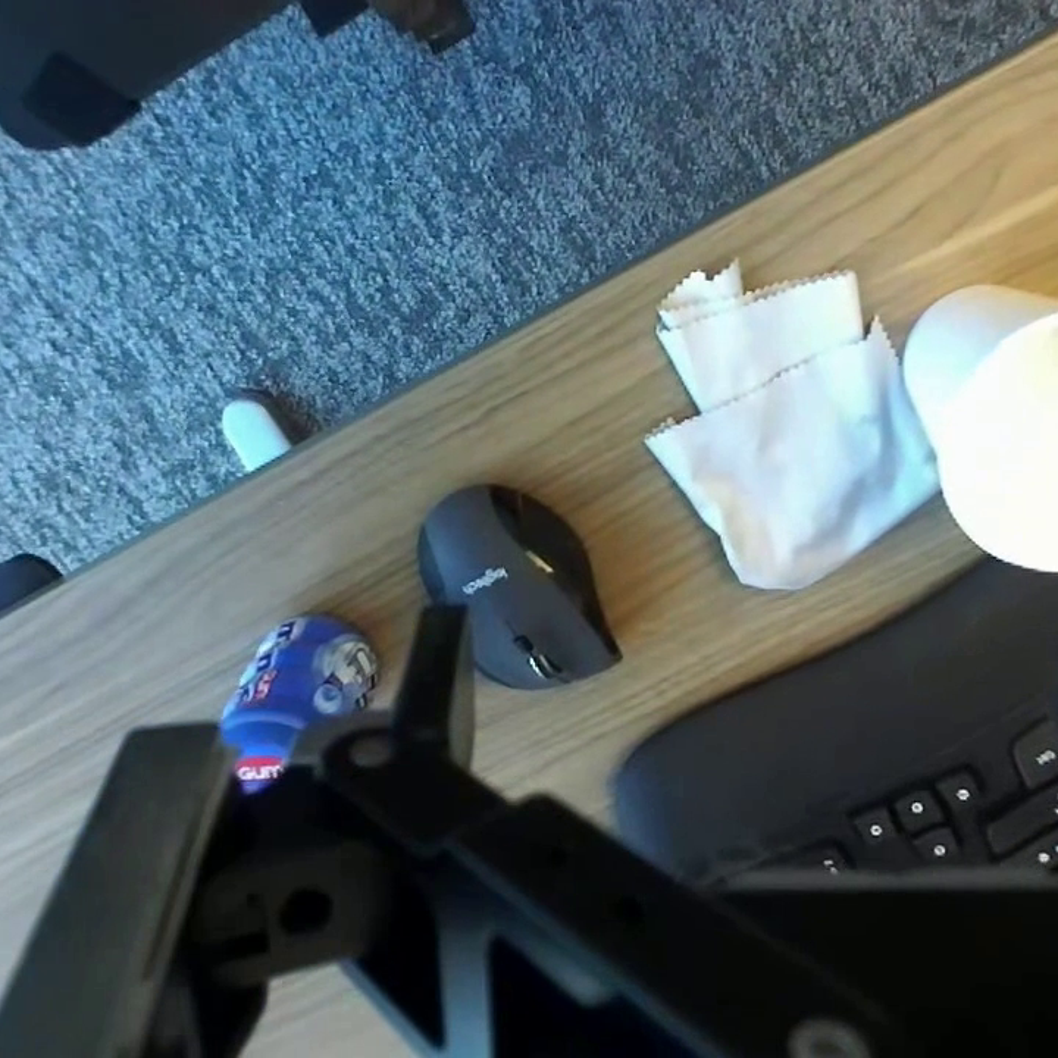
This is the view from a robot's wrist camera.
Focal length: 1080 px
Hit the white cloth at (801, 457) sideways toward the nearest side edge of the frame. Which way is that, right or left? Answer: Right
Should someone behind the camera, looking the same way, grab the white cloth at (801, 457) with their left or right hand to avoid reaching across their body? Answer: Right
